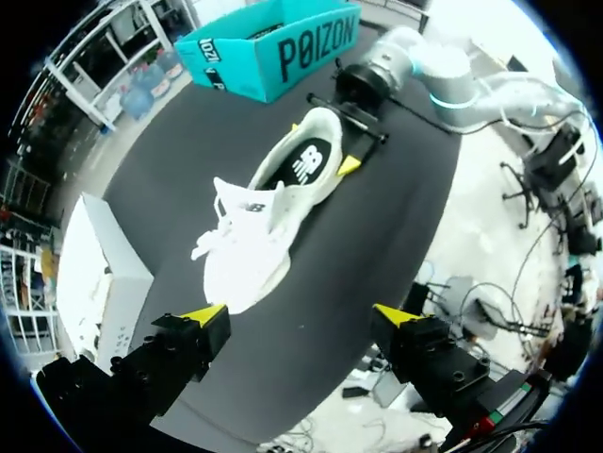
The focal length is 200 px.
From the camera's viewpoint, the farther of the surface at 211,205 and the surface at 167,94 is the surface at 167,94.
Compared with the surface at 278,116, the surface at 464,233 is farther from the lens by 663 mm.
Of the surface at 261,391 and the surface at 141,260, the one nearer the lens is the surface at 261,391.
The vector from the surface at 376,209 to the surface at 211,205 has a length of 271 mm.
